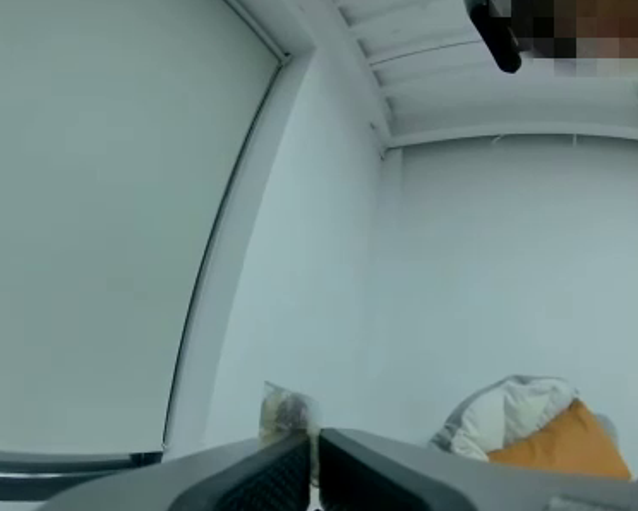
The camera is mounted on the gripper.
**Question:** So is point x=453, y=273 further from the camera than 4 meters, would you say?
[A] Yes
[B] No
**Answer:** [B] No

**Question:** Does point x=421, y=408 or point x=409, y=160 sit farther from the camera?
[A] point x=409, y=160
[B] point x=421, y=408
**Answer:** [A] point x=409, y=160

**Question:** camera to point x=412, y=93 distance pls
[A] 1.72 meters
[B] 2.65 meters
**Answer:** [A] 1.72 meters

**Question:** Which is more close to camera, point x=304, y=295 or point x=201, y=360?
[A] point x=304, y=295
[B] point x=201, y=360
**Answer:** [B] point x=201, y=360

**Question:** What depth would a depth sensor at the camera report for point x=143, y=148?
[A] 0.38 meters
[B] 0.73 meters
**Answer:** [B] 0.73 meters

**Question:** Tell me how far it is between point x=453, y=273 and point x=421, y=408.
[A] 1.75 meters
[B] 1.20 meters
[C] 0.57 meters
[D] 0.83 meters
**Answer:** [D] 0.83 meters

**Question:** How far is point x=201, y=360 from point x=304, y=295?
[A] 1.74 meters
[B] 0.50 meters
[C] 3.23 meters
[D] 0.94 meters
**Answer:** [B] 0.50 meters

